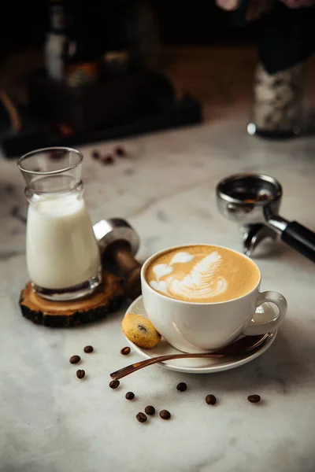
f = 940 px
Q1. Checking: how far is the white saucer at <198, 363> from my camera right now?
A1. 78.7 cm

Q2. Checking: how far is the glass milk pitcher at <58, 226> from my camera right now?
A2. 85.8 cm

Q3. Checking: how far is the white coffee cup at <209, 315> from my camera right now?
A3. 76.6 cm

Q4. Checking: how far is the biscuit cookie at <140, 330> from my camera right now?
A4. 80.1 cm

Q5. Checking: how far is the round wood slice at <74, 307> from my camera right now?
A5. 87.6 cm

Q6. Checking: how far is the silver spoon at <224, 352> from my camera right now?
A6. 79.4 cm

